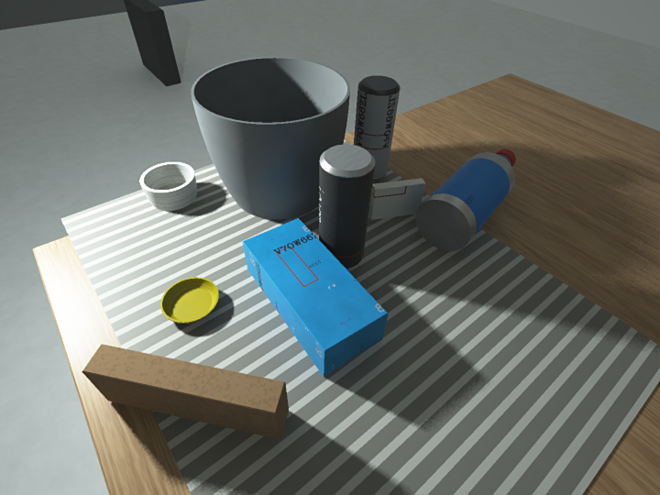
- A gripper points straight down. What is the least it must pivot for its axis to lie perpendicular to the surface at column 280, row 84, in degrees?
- About 87°.
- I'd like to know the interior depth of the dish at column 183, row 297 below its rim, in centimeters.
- About 0.9 centimetres.
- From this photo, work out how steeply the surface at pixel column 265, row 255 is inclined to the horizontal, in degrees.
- About 0°.
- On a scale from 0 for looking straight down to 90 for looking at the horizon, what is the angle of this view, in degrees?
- About 45°.
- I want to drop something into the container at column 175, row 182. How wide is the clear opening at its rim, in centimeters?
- About 6.0 centimetres.
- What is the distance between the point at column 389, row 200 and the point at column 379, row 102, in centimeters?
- About 12.1 centimetres.
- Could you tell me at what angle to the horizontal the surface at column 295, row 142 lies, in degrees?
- About 88°.
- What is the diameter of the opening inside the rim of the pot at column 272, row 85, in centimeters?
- About 17.3 centimetres.
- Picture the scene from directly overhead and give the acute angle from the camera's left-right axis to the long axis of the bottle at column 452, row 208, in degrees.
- About 50°.
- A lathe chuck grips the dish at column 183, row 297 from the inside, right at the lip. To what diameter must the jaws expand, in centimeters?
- About 5.4 centimetres.
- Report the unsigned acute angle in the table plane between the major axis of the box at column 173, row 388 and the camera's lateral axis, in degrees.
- About 11°.
